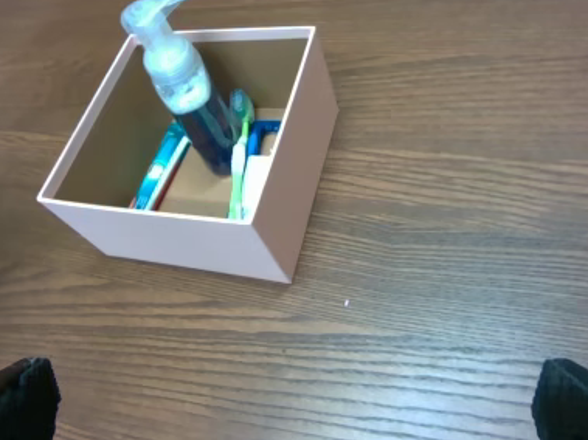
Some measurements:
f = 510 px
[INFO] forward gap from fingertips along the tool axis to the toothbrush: 41.0 cm
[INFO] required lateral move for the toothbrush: left
